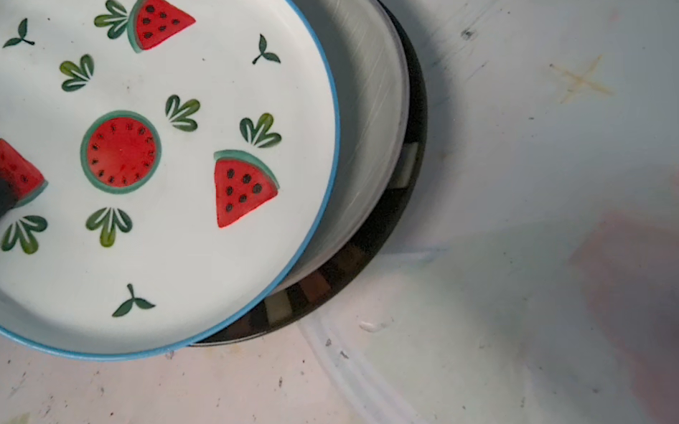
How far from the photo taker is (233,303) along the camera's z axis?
0.204m

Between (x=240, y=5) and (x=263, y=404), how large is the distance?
0.188 meters

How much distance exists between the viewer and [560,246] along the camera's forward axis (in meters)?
0.246

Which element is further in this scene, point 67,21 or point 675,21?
point 675,21

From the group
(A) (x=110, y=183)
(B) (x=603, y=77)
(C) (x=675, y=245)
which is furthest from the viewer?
(B) (x=603, y=77)

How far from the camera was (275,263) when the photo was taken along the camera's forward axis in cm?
21.0

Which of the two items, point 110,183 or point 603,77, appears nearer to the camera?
point 110,183

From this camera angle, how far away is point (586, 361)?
0.227 meters

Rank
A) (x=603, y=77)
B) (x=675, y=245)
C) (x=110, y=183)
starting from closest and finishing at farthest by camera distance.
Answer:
(x=110, y=183)
(x=675, y=245)
(x=603, y=77)

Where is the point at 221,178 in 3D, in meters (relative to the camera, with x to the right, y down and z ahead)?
(-0.058, -0.015, 0.228)

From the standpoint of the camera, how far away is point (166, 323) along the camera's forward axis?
0.198 meters

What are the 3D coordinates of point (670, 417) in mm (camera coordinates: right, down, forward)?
(124, 74, 217)

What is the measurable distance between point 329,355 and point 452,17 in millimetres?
195

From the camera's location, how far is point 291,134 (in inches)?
9.12

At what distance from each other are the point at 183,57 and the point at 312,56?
67 millimetres

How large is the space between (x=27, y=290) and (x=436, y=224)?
0.631 feet

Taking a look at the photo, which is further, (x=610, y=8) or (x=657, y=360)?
(x=610, y=8)

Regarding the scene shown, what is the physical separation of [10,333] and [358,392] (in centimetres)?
15.3

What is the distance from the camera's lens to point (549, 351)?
0.230m

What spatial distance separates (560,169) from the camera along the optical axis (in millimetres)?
258

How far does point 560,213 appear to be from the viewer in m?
0.251

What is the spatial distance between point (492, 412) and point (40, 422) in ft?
0.755

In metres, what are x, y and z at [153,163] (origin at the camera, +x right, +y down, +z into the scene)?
(-0.093, -0.022, 0.228)
